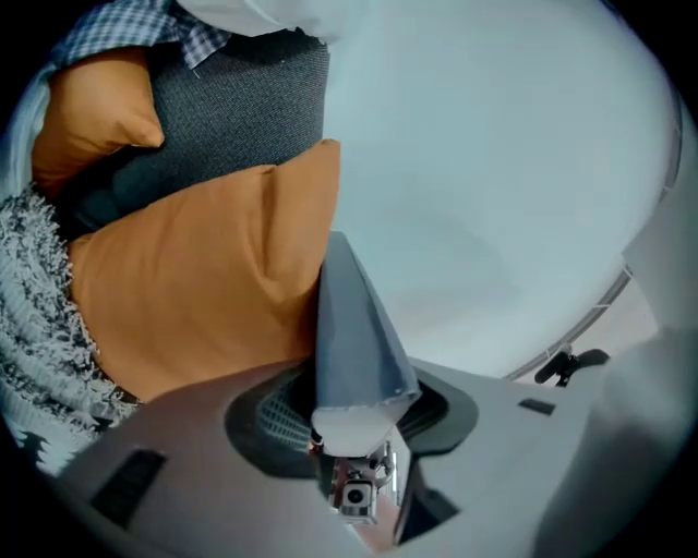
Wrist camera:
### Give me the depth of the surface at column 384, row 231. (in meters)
0.266 meters

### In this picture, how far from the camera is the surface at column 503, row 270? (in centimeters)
32.4 centimeters

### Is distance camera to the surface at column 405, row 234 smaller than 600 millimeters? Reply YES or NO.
YES

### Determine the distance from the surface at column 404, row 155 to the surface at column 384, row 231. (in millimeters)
120 millimeters

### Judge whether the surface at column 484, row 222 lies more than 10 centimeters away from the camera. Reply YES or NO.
YES

